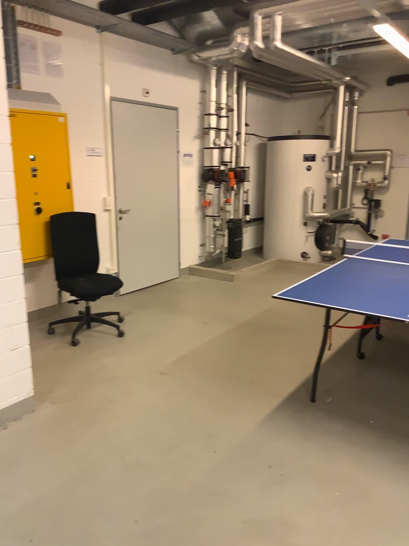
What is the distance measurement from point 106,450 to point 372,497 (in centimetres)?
137

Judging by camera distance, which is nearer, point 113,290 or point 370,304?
point 370,304

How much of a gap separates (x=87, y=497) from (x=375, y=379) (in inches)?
85.5

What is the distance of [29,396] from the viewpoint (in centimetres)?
284

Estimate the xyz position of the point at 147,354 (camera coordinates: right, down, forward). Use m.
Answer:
(-0.47, 0.72, 3.75)

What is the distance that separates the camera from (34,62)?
13.5 ft

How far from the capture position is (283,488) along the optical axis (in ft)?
7.18

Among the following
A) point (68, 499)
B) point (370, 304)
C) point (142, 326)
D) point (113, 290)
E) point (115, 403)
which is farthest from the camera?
point (142, 326)

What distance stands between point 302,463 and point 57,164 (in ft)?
10.6

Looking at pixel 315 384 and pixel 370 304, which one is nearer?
pixel 370 304

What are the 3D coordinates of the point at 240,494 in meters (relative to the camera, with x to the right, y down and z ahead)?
(0.18, 1.08, 2.14)

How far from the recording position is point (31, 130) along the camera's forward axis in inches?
153

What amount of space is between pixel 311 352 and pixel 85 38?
12.3ft

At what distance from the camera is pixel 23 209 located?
395cm

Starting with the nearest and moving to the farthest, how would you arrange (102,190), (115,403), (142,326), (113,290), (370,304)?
(370,304) → (115,403) → (113,290) → (142,326) → (102,190)

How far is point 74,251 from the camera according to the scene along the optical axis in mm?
4250

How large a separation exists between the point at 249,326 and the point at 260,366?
889 mm

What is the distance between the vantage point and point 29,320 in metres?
4.47

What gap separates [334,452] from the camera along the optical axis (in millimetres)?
2475

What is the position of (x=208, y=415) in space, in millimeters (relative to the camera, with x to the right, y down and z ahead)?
(32, 930, 2830)

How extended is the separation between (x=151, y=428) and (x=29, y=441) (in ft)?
2.23

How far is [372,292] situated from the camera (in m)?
2.81
